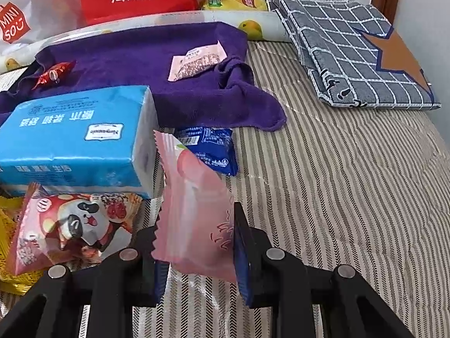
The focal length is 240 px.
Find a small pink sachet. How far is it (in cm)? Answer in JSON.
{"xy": [197, 61], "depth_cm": 28.5}
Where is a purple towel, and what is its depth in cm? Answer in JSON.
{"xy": [142, 73], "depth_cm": 31.2}
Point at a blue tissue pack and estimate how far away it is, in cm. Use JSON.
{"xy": [77, 143], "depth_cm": 15.2}
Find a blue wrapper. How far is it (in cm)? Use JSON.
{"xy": [208, 147], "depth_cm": 19.9}
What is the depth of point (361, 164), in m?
0.199
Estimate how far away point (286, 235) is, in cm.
16.0
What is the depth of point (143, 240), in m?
0.084
